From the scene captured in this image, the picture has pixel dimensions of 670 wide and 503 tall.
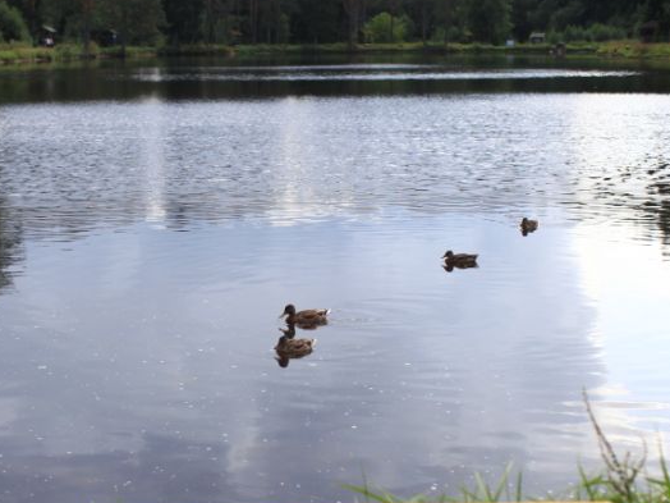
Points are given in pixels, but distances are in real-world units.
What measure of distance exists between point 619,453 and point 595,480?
2.32 meters

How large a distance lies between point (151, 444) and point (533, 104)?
3566 cm

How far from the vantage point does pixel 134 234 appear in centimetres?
1569

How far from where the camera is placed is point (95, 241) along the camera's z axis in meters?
15.2

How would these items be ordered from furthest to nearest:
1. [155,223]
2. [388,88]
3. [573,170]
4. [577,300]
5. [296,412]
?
[388,88], [573,170], [155,223], [577,300], [296,412]

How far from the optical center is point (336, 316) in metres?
11.3

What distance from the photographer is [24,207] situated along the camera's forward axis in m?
18.0

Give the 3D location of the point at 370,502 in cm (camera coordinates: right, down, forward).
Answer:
(18, 131, 686)

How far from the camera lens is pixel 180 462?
24.2 feet

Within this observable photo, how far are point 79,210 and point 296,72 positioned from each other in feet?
198

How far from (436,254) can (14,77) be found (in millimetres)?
50364

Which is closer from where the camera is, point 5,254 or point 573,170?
point 5,254

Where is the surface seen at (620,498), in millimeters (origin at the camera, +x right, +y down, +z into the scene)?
(1167, 1012, 5478)

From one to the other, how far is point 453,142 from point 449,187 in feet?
26.9

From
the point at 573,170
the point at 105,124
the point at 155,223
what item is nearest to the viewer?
the point at 155,223

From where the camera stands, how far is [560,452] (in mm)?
7703

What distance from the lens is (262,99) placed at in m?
46.4

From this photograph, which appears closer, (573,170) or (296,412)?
(296,412)

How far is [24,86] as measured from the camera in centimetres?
5259

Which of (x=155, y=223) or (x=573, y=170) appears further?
(x=573, y=170)

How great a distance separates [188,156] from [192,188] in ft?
17.0

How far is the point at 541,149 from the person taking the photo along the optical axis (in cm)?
2702

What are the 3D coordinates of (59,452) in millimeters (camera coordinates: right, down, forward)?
(-1620, 1180, 7513)
